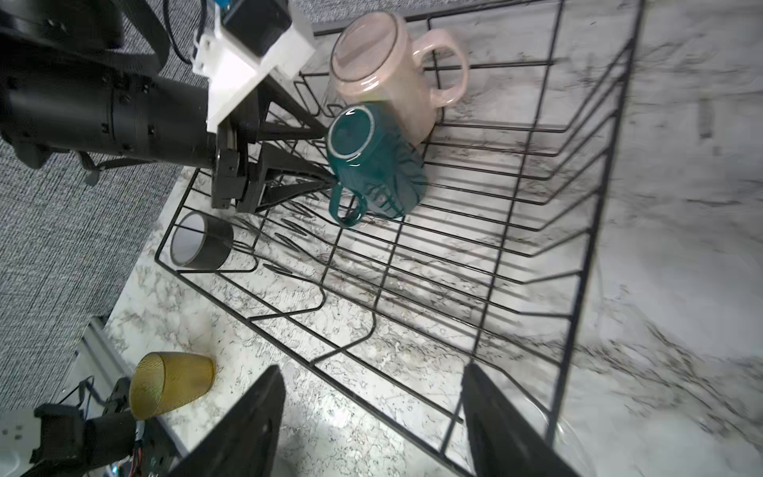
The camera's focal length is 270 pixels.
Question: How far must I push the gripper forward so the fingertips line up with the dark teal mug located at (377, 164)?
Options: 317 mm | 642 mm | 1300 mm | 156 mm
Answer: 156 mm

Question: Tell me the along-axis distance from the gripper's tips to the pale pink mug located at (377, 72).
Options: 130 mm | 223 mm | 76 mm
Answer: 223 mm

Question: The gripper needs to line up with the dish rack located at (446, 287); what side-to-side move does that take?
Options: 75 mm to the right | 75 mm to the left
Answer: 75 mm to the right

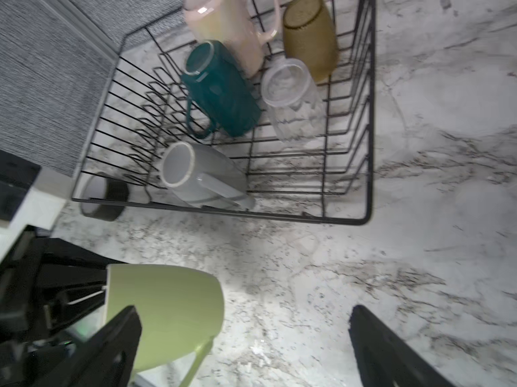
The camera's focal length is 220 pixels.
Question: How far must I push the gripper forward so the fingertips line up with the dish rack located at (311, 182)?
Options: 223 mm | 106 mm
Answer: 223 mm

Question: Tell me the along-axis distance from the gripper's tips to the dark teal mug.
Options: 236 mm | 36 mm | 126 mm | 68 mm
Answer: 236 mm

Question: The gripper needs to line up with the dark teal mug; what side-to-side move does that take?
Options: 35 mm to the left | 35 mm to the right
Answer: 35 mm to the left

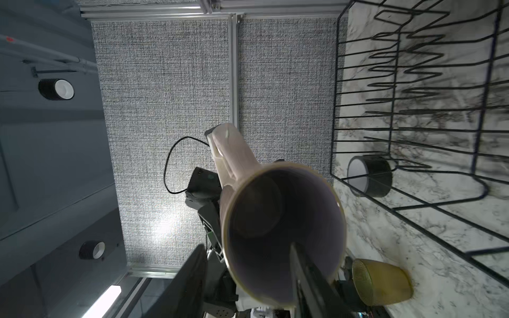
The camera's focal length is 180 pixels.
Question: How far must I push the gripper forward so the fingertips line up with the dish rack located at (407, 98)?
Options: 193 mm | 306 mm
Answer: 306 mm

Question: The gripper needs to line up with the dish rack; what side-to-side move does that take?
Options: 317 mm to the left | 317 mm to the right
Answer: 317 mm to the right

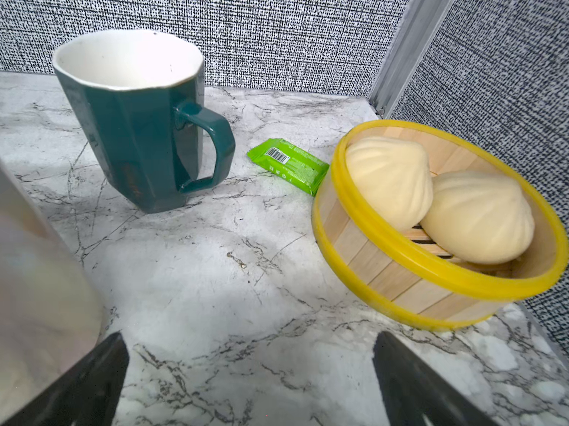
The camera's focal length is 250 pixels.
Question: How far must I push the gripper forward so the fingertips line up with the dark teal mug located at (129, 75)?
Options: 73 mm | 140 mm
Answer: 140 mm

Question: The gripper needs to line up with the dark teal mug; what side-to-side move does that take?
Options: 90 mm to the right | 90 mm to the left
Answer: 90 mm to the left

